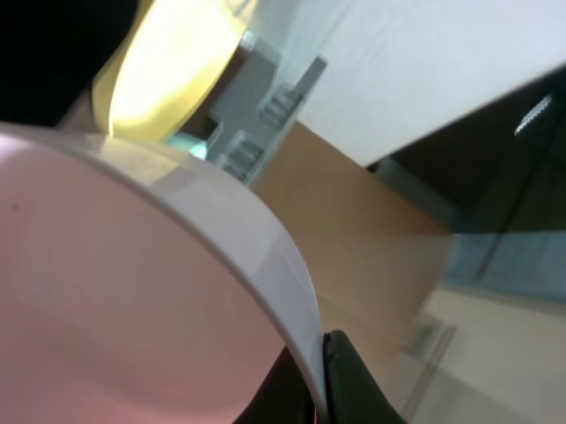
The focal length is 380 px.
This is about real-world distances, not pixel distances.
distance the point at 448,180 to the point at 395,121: 0.49 m.
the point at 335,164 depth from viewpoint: 1.19 m.
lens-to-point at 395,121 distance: 0.89 m.
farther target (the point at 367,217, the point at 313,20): The point at 367,217.
